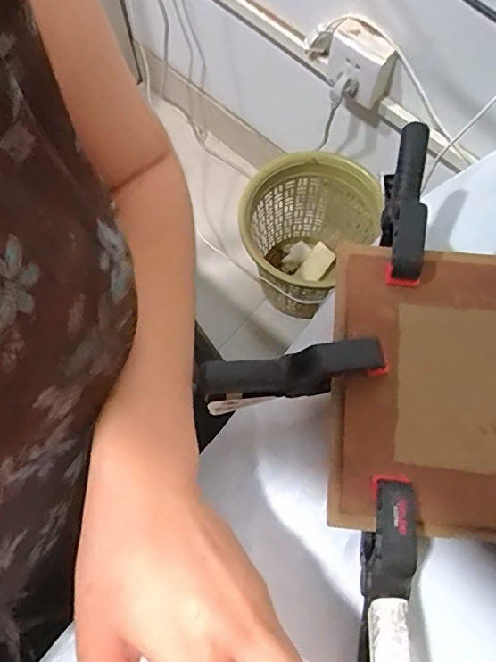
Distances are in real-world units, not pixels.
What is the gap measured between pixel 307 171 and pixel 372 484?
777mm

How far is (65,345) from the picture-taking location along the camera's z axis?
218 millimetres

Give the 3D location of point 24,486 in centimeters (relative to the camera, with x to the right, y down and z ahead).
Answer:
(-10.3, 7.2, 23.6)

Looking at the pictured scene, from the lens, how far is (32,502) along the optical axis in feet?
0.81

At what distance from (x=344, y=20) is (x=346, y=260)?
0.56 metres

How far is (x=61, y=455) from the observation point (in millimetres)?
249

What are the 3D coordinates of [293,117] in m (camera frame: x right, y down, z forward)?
(0.089, -0.421, 1.010)

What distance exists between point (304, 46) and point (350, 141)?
0.19m

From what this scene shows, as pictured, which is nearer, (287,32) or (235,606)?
(235,606)

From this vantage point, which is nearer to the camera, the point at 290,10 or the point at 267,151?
the point at 290,10

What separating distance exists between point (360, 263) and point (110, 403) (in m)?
0.18

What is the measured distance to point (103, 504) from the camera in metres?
0.24

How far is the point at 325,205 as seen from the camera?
106.3 cm

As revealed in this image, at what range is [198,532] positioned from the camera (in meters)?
0.23

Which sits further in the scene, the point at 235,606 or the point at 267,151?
the point at 267,151

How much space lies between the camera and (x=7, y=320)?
19.6 cm

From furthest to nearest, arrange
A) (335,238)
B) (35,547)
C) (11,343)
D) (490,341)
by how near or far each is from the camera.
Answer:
(335,238) → (490,341) → (35,547) → (11,343)

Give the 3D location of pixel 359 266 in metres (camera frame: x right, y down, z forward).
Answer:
(0.071, -0.042, 0.329)

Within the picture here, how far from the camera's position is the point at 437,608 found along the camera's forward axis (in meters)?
0.30

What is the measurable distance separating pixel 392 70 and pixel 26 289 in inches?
28.51

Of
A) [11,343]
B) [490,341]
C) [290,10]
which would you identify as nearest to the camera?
[11,343]

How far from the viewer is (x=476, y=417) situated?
29.0 cm
